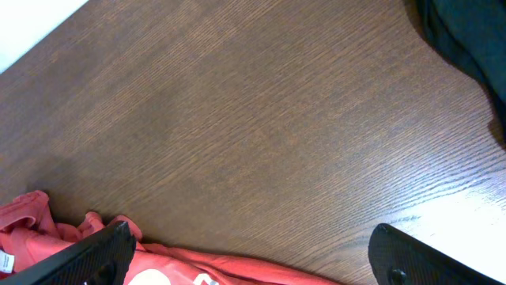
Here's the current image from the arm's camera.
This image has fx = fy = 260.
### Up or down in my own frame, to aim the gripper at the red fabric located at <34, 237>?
You'd move down.

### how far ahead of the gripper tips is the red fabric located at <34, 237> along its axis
14.1 cm along the approach axis.

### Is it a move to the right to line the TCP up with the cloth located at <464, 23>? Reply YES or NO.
YES

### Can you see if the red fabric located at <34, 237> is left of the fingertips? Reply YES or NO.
YES

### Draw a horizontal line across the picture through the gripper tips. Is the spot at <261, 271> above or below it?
The spot at <261, 271> appears below the gripper tips in the picture.

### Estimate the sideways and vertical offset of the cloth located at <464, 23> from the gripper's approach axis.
Go 20.2 cm to the right and 7.3 cm up.

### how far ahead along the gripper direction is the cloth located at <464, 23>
About 19.6 cm along the axis.

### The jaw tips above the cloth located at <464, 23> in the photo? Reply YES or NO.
NO.

